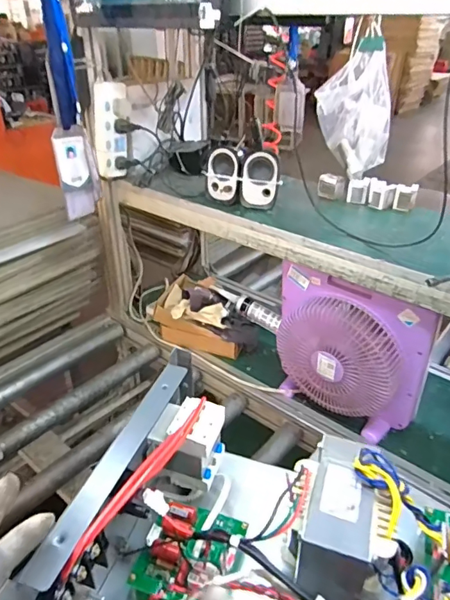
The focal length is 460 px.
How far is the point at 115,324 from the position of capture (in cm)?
138.8

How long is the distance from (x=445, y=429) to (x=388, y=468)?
2.237 feet

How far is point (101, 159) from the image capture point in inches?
42.85

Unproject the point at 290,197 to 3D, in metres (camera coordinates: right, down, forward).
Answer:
(0.146, -0.228, 1.030)

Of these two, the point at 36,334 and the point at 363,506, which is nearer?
the point at 363,506

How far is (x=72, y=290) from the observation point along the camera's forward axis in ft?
4.438

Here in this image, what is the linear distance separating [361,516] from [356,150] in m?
0.854

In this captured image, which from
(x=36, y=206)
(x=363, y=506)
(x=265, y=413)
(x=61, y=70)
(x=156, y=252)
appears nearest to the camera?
(x=363, y=506)

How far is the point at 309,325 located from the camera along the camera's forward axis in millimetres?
956

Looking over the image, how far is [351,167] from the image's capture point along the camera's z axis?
3.419ft

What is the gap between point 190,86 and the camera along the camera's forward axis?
124.4 centimetres

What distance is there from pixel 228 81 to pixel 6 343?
3.113ft

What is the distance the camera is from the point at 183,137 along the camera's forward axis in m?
1.280

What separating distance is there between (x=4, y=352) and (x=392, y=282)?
1006 mm

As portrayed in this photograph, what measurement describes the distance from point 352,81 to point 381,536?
94.9 cm

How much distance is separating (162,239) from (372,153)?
908 mm

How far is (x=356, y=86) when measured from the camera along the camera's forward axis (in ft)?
3.379

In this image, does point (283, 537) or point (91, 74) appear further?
point (91, 74)

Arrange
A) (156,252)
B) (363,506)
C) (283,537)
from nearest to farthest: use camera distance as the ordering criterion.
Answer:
1. (363,506)
2. (283,537)
3. (156,252)

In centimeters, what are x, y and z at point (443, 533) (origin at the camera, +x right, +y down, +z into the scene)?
(20.6, 22.0, 43.8)

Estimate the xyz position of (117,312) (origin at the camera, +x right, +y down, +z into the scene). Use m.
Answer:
(-0.317, 0.037, 1.372)

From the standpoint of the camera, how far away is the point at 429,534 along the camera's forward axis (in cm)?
43.9

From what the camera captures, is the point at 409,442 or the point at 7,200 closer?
the point at 409,442
